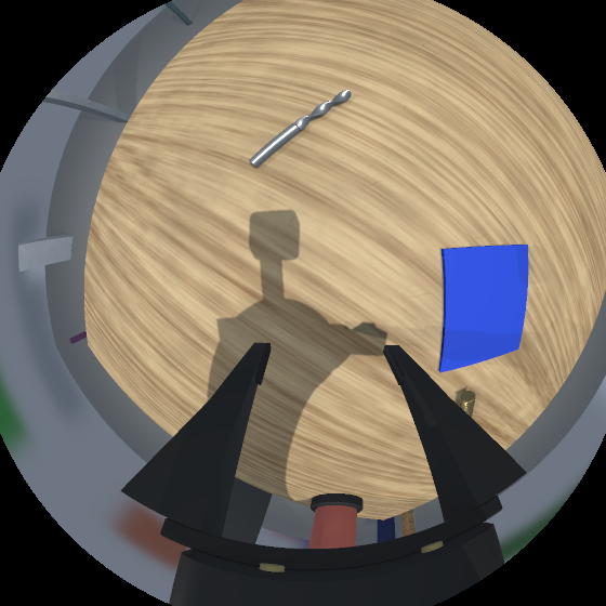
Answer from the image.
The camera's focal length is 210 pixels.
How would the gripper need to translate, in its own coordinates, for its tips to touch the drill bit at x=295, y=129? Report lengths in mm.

In the end effector's own frame, reaching the drill bit at x=295, y=129 takes a move of 21 millimetres left, 137 millimetres up and 54 millimetres forward.

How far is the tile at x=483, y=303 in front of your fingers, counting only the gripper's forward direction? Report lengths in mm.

Along the gripper's pointing direction, the tile at x=483, y=303 lies ahead of the fingertips by 23 millimetres.

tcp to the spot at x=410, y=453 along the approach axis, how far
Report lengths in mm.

Along where the gripper points, the separation between its tips and the spot at x=410, y=453 is 6 millimetres.

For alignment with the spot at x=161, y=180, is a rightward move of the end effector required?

No

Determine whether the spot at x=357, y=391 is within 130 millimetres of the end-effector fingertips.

Yes

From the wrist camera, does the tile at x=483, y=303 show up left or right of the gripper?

With respect to the fingers, the tile at x=483, y=303 is located on the right.

